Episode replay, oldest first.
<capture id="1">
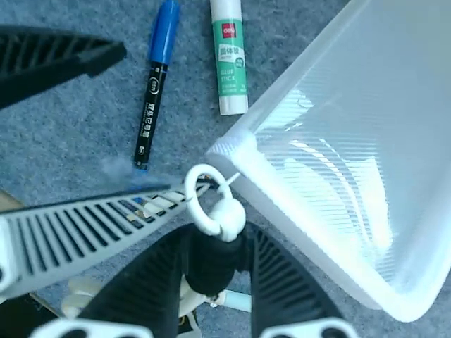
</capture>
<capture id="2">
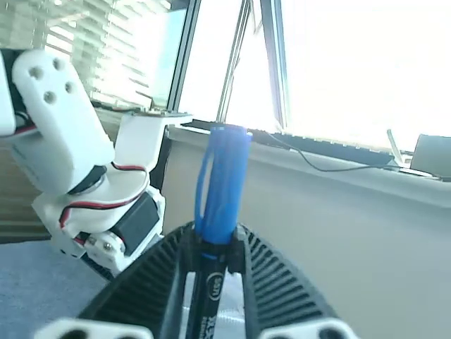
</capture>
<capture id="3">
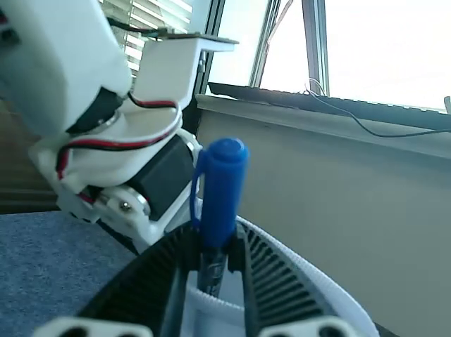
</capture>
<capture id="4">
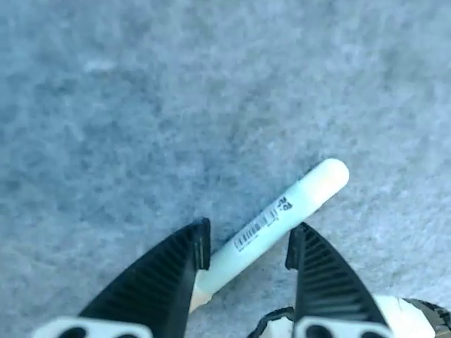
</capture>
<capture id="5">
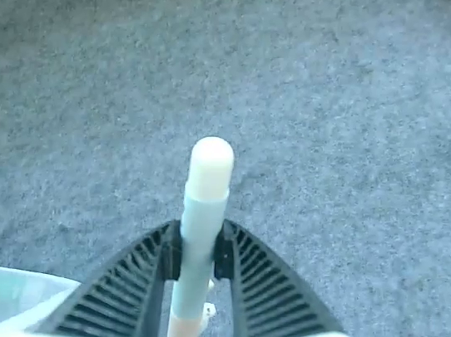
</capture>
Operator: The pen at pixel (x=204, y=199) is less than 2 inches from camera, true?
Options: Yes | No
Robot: No
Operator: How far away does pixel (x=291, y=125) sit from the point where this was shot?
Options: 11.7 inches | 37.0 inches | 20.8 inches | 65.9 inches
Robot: 11.7 inches
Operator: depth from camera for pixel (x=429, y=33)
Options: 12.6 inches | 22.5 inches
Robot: 12.6 inches
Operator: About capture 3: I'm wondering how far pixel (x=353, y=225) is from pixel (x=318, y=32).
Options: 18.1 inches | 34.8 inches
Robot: 18.1 inches
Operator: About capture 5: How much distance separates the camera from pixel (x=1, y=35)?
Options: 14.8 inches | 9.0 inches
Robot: 14.8 inches
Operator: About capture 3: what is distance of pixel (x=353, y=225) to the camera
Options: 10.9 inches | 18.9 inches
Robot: 18.9 inches
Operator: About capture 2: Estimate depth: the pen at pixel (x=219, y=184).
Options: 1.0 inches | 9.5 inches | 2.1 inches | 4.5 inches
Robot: 4.5 inches
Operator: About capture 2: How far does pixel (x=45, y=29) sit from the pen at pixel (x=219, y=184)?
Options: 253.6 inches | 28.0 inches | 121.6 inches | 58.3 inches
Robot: 28.0 inches
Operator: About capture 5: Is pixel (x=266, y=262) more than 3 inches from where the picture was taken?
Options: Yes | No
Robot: Yes
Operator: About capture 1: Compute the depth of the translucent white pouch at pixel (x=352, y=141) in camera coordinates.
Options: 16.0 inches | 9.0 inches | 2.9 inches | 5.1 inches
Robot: 9.0 inches
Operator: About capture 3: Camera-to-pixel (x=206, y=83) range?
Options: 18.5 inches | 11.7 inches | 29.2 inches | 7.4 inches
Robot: 29.2 inches
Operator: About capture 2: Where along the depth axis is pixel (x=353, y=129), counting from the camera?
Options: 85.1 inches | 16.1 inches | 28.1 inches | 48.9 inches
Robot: 28.1 inches
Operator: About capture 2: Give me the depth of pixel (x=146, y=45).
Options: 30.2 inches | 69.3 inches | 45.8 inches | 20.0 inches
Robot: 30.2 inches
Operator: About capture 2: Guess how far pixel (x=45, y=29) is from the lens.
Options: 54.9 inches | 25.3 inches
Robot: 25.3 inches
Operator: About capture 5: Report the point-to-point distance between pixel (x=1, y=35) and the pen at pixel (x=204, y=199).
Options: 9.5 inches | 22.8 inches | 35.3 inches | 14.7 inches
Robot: 14.7 inches
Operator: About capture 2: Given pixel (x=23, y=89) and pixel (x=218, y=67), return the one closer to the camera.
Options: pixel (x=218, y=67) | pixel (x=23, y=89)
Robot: pixel (x=23, y=89)
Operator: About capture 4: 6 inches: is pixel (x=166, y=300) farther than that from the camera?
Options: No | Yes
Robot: No
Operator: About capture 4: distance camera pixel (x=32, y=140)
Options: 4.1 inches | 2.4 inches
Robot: 4.1 inches
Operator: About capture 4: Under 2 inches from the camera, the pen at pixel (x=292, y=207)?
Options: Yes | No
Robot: No
